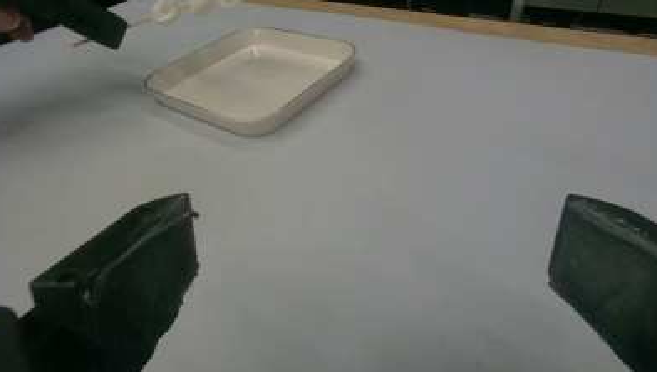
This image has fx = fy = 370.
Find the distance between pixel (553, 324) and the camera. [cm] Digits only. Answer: 15.3
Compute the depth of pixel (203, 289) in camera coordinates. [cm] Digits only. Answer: 18.2
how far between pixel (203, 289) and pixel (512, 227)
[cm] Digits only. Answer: 16.4
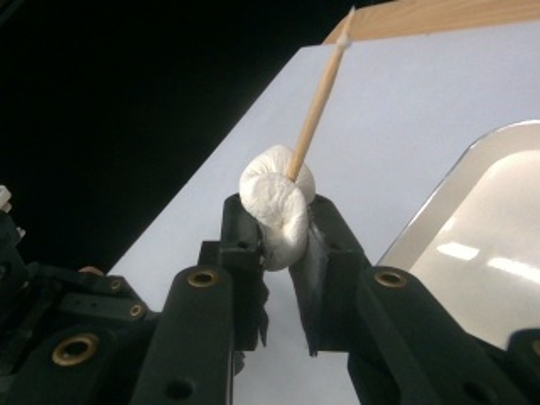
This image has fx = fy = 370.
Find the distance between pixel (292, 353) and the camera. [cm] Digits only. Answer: 24.3
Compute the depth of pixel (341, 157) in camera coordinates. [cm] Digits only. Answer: 33.3
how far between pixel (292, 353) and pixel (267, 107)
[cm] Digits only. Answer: 32.6
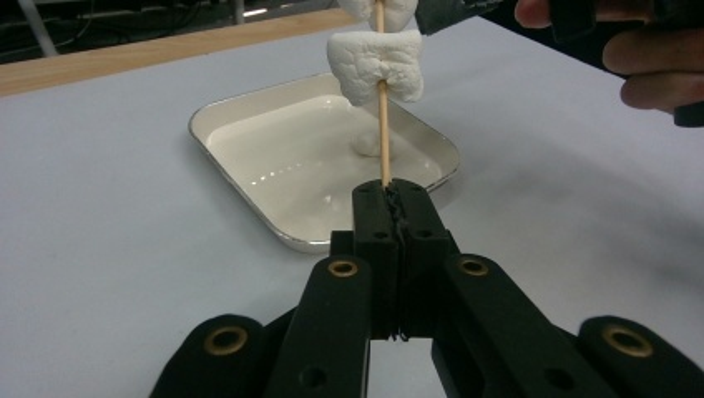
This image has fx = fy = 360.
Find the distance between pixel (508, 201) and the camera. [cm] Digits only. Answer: 25.9
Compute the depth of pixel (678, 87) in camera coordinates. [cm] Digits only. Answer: 17.7
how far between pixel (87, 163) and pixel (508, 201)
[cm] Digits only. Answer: 28.8
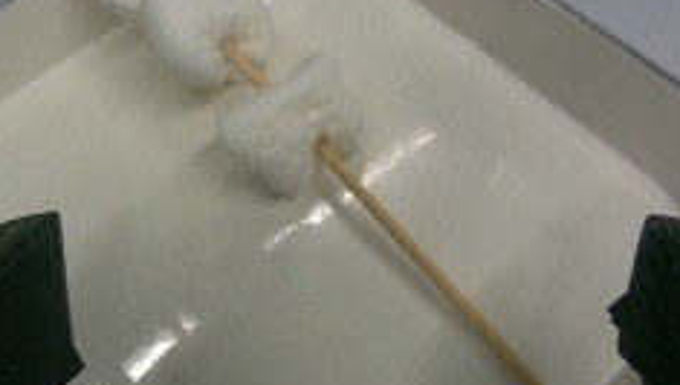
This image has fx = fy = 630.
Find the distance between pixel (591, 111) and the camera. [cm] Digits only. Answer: 14.0
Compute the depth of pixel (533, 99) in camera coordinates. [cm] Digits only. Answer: 14.7
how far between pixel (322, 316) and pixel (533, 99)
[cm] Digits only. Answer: 6.9
